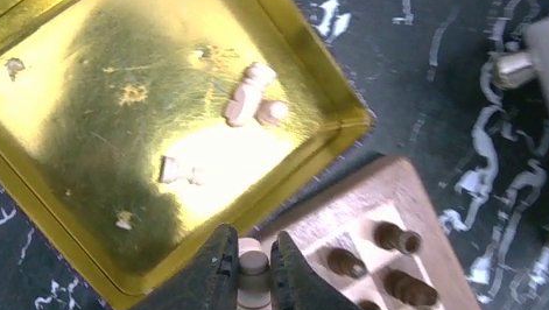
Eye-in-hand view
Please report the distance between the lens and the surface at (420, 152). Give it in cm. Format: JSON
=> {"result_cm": 33.6}
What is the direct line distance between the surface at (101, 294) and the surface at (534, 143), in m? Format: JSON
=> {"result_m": 0.301}
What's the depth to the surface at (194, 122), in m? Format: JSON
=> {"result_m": 0.294}
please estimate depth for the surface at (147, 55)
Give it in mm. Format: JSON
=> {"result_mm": 289}
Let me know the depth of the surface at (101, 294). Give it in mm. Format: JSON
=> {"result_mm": 236}
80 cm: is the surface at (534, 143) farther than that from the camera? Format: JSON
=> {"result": false}
